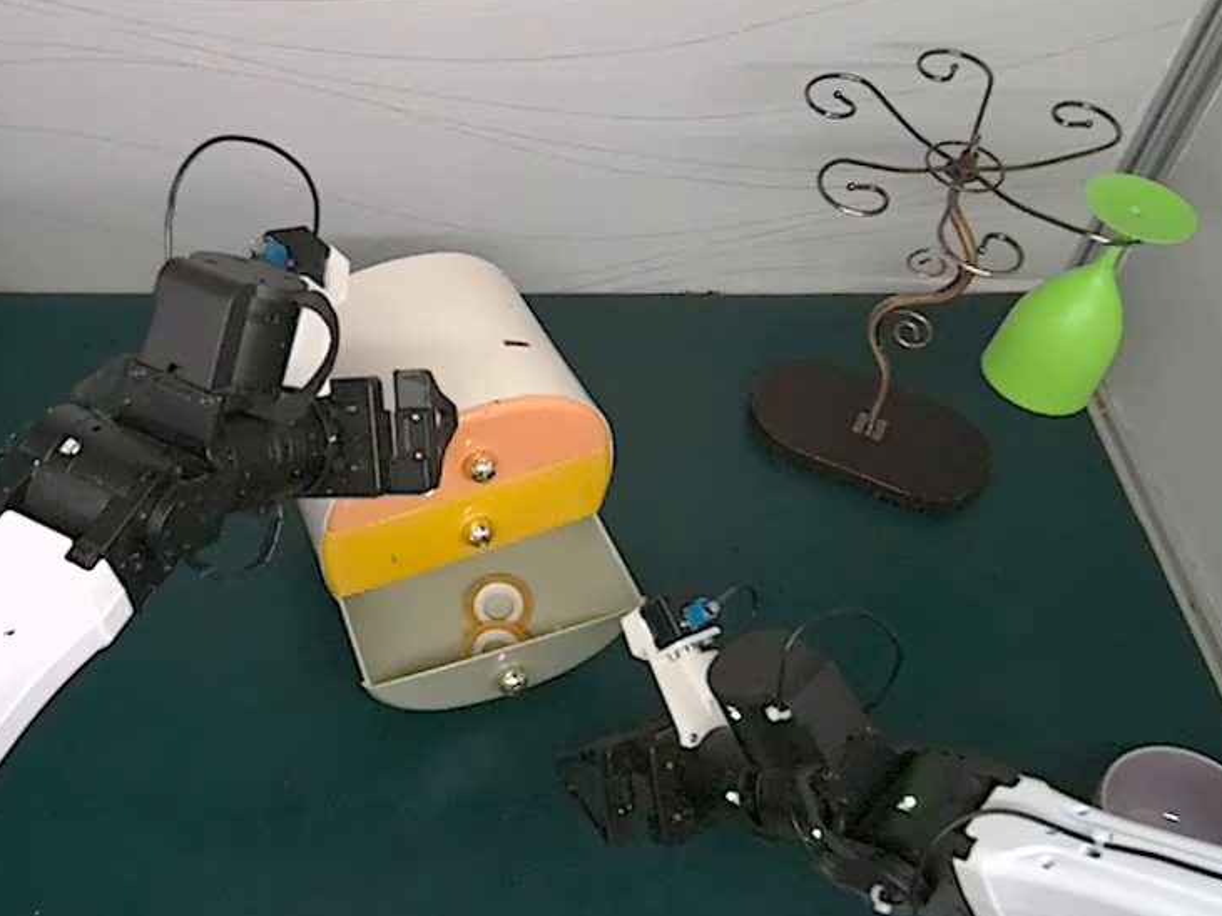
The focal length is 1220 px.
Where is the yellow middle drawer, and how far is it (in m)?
(370, 552), 0.896 m
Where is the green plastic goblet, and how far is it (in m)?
(1053, 355), 0.888 m
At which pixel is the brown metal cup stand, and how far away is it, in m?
(876, 435), 1.114 m
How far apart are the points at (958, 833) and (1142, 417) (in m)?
0.769
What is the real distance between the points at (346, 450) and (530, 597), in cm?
37.1
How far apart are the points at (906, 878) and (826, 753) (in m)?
0.070
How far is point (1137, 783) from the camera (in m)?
0.858
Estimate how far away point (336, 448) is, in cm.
65.5
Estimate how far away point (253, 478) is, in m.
0.592
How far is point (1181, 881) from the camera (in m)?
0.522
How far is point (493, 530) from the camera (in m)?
0.905
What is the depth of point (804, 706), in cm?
63.7
